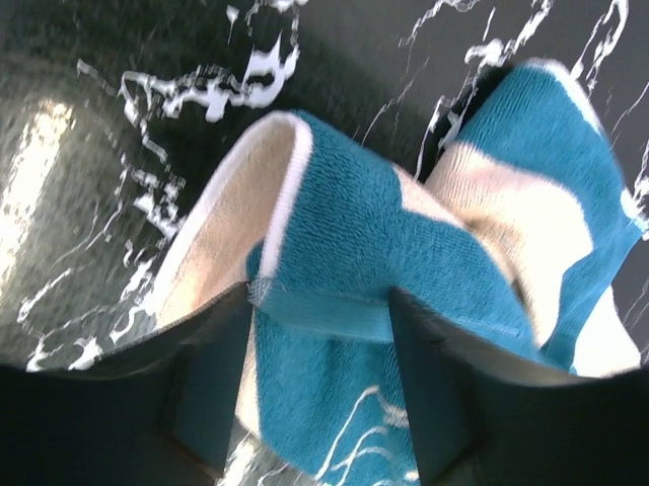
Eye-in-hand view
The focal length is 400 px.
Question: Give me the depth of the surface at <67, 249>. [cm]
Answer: 14.5 centimetres.

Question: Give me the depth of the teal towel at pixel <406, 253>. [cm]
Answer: 14.4 centimetres.

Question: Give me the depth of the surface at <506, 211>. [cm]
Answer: 18.4 centimetres.

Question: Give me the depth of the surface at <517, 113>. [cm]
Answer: 17.8 centimetres.

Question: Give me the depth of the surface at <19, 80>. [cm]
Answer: 12.3 centimetres.

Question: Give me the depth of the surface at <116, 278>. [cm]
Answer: 15.5 centimetres.

